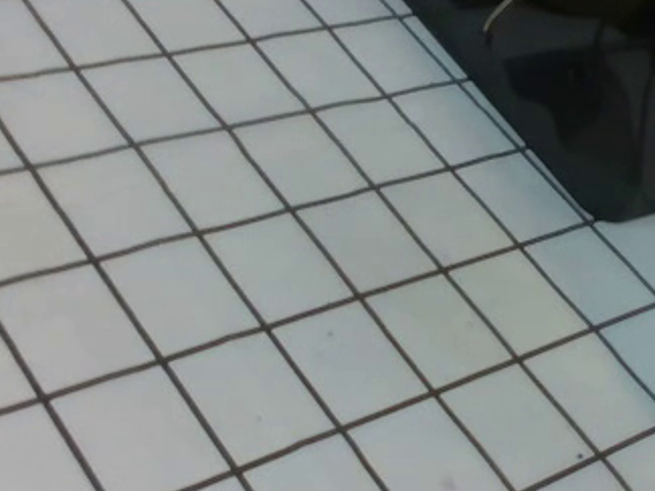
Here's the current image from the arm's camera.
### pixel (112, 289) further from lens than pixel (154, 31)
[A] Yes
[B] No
B

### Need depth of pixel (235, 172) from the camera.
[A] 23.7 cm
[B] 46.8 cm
B

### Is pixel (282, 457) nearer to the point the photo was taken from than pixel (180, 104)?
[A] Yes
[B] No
A

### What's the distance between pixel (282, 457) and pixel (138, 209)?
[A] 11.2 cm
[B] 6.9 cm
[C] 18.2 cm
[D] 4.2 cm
A

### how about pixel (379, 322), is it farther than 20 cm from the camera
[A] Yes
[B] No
A

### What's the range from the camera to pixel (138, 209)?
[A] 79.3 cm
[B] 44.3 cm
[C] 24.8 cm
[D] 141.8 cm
B

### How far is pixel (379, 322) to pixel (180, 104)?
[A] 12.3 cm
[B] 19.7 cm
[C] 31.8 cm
A

